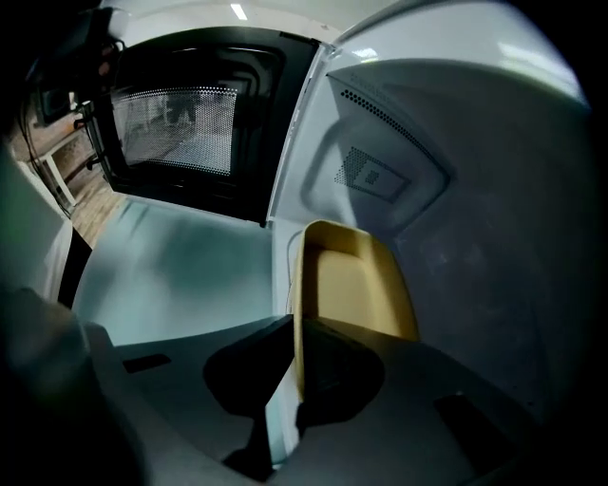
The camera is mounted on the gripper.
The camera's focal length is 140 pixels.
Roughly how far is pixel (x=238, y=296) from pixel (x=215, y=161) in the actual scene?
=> Going straight from pixel (x=238, y=296) to pixel (x=215, y=161) covers 18.4 centimeters.
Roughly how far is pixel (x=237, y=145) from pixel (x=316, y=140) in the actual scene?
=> The distance separating pixel (x=237, y=145) and pixel (x=316, y=140) is roughly 9.1 centimeters.
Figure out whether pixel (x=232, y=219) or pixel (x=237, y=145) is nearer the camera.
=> Between pixel (x=237, y=145) and pixel (x=232, y=219), the lens is nearest to pixel (x=237, y=145).
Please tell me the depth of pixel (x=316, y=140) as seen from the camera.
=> Pixel (x=316, y=140) lies at roughly 12.7 centimeters from the camera.
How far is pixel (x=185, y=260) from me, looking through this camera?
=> The distance between the lens and pixel (x=185, y=260) is 17.6 centimeters.
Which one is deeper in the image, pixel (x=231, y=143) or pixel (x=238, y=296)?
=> In terms of distance to the camera, between pixel (x=238, y=296) and pixel (x=231, y=143) the larger belongs to pixel (x=238, y=296).
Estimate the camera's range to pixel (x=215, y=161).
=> In camera coordinates, pixel (x=215, y=161) has a depth of 15.6 centimeters.
